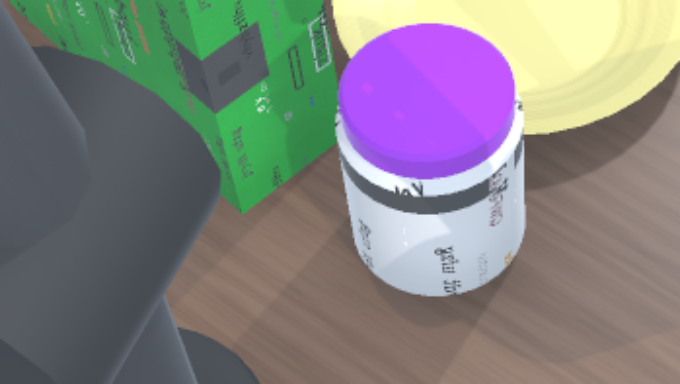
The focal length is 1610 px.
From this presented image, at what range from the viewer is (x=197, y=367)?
0.633m

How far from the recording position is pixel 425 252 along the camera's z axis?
2.122ft

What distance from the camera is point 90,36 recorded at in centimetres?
72.6

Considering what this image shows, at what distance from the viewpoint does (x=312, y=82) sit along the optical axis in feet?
2.263

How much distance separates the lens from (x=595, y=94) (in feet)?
2.353

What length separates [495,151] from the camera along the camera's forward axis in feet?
2.014

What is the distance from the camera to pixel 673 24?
73.1 centimetres

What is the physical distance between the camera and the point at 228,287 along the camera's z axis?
69.4 cm
